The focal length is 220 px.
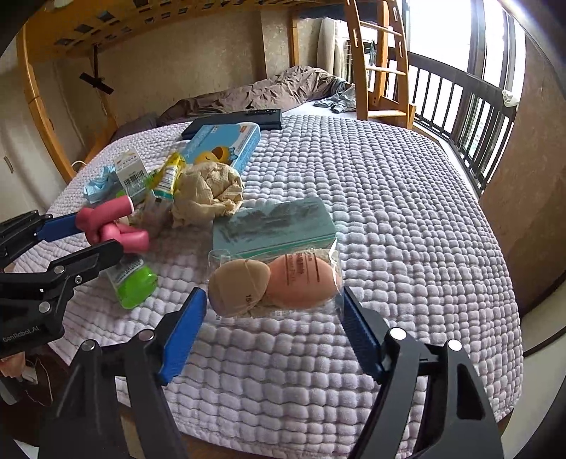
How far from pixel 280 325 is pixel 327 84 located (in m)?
1.986

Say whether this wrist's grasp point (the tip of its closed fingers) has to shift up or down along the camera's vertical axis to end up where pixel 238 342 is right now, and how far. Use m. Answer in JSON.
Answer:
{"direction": "down", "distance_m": 0.028}

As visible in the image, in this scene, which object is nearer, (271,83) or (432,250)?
(432,250)

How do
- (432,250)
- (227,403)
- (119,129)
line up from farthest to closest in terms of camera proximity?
1. (119,129)
2. (432,250)
3. (227,403)

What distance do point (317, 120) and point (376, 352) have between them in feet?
1.119

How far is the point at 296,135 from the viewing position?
0.278 meters

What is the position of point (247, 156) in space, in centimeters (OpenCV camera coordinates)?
(-2.7, -8.9, 22.5)

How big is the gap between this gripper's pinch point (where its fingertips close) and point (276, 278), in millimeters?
28

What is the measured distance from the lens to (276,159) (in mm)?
241

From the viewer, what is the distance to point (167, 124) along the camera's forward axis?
135.3 cm

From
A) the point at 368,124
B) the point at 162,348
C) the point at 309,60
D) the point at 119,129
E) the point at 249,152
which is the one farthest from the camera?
the point at 309,60

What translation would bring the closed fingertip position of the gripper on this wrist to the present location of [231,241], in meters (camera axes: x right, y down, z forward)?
(-0.030, -0.034, 0.023)

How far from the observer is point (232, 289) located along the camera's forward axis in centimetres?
10.7

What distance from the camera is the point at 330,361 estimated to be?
11.0 cm

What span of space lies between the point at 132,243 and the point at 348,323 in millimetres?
145

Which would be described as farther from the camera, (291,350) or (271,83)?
(271,83)

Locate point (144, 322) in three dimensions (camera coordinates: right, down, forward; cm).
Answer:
(-9.4, 6.2, 13.1)

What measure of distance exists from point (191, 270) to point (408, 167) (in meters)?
0.263

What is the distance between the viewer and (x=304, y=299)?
0.336 ft

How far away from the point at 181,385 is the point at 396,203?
0.230 m

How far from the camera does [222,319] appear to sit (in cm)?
13.2

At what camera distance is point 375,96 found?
1181mm

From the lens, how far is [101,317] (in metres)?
0.132

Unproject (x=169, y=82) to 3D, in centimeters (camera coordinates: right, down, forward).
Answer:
(-102.7, -155.9, 159.0)

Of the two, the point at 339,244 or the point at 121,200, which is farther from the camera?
the point at 339,244

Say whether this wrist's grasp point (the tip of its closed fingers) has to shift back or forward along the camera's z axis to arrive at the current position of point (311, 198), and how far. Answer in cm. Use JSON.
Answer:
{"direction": "forward", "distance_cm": 4.2}

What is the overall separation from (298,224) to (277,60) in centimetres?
245.9
